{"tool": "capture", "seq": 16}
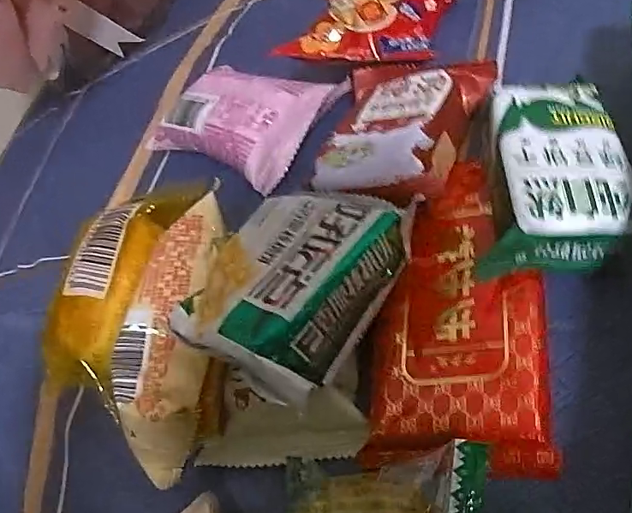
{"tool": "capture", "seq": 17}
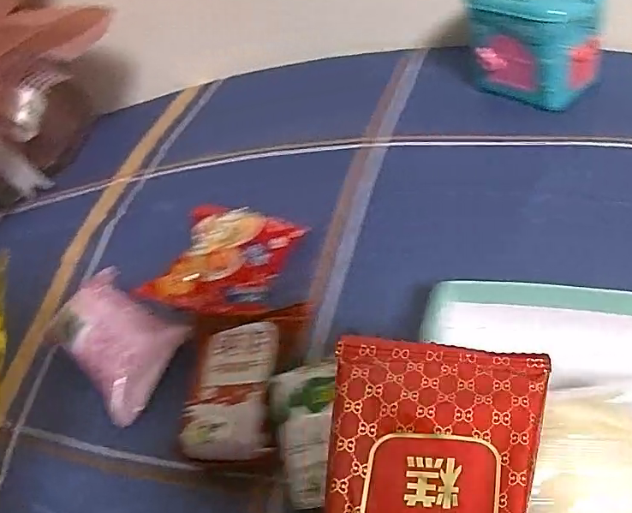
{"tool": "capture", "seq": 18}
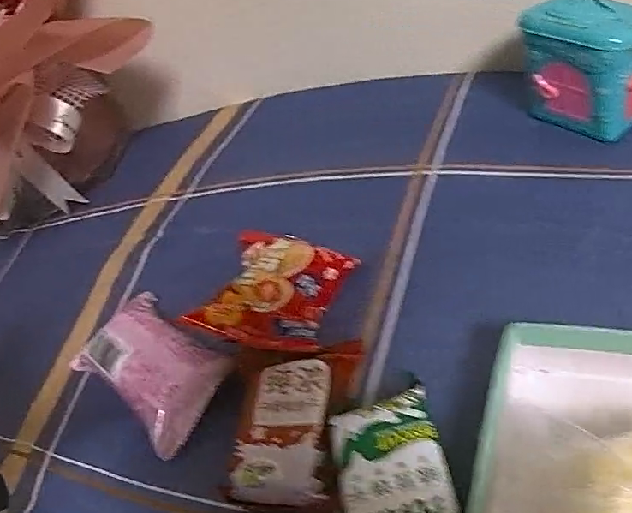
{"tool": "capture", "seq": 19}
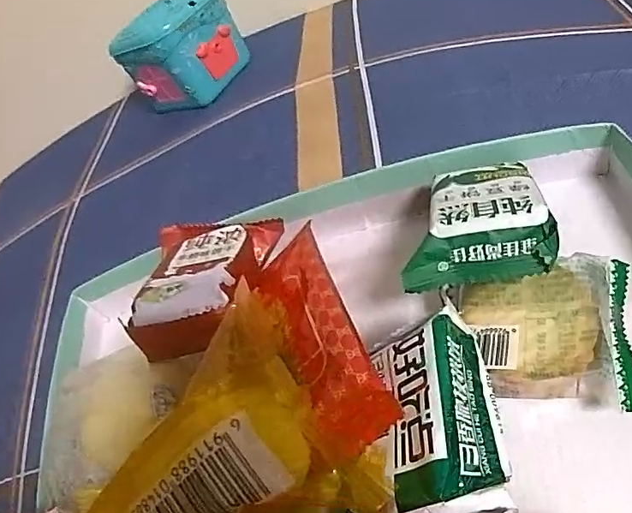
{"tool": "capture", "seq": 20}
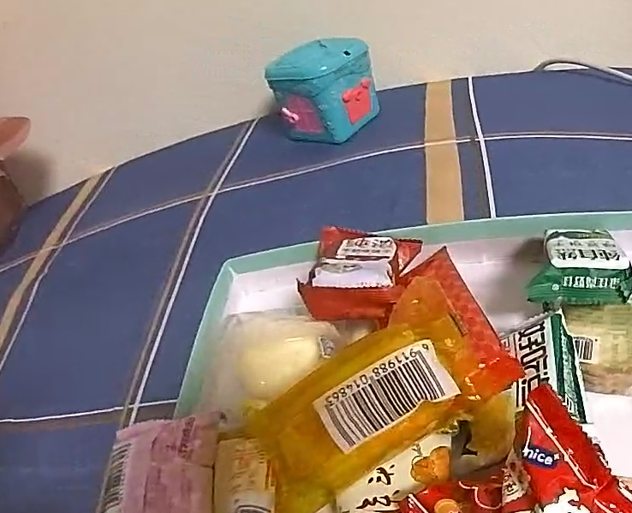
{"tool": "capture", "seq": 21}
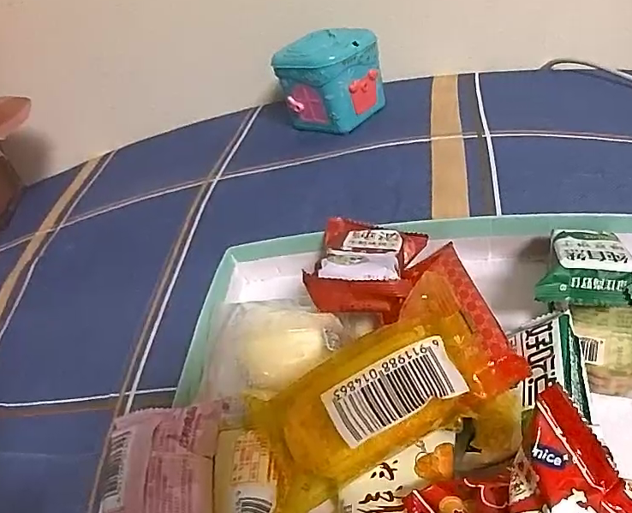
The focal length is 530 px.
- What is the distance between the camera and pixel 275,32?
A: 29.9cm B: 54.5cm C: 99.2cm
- B
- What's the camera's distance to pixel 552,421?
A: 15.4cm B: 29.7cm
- A
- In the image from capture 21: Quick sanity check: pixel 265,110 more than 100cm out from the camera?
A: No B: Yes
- A
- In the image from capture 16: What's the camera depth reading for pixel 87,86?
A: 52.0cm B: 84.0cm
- A
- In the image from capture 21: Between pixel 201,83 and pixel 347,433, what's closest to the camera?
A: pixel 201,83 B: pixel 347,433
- B
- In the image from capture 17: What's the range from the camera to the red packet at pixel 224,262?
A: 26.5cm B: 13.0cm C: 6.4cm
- A
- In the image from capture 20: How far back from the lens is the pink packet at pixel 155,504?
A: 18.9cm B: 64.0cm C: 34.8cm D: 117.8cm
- A
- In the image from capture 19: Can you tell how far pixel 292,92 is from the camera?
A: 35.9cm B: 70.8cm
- A
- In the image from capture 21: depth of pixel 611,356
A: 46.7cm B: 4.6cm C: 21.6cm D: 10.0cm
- C
